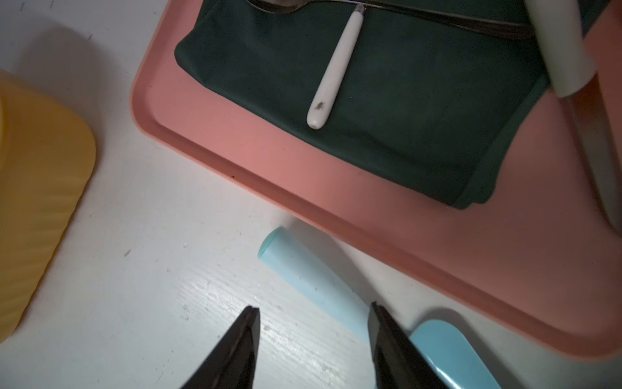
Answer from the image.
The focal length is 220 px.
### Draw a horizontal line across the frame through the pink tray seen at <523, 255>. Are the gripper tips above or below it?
below

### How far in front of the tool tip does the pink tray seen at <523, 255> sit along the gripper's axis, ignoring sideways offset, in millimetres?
49

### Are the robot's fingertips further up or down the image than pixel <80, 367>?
up

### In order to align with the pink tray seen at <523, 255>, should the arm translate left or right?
right

